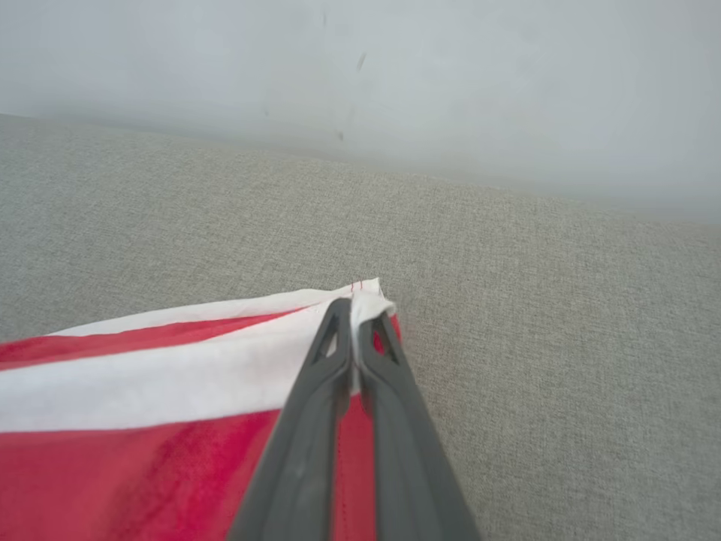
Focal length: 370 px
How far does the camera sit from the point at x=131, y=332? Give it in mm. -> Close to 194 millimeters.
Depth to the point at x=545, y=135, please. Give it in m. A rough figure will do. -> About 0.37 meters.
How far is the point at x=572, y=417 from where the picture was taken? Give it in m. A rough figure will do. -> It's 0.16 meters away.
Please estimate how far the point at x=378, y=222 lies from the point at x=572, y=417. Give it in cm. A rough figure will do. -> Estimated: 15 centimeters.
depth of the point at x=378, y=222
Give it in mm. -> Maybe 240 millimeters.
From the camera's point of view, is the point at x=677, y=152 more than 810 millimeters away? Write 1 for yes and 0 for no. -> 0
